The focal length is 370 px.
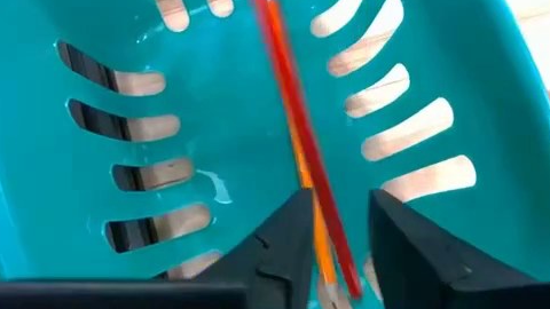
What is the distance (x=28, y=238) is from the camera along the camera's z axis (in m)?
0.106

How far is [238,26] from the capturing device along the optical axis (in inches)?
8.50

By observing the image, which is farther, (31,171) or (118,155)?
(118,155)

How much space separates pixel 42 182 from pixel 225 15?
137 mm

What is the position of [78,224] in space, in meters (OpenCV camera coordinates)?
(-0.065, 0.023, 0.132)

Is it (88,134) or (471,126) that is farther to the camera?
(88,134)

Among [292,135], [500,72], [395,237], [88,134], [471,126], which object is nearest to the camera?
[395,237]

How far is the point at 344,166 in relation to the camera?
20.3 cm

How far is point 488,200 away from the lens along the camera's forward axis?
13.3cm

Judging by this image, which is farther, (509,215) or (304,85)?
(304,85)

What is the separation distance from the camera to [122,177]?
0.584 feet

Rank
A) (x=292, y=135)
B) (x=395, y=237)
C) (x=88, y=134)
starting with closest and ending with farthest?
1. (x=395, y=237)
2. (x=88, y=134)
3. (x=292, y=135)

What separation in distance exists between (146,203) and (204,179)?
32 mm

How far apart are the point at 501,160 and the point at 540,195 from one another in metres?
0.018

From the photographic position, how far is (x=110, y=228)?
0.508 ft

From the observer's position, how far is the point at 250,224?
0.654 ft

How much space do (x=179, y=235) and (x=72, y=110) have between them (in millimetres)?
80

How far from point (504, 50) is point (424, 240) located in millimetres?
75

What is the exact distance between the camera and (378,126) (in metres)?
0.204

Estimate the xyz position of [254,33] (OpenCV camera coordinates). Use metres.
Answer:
(-0.011, -0.070, 0.215)

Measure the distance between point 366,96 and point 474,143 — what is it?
0.276 feet

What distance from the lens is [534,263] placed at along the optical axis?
11.7 cm

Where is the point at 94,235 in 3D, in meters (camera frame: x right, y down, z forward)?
(-0.063, 0.028, 0.139)
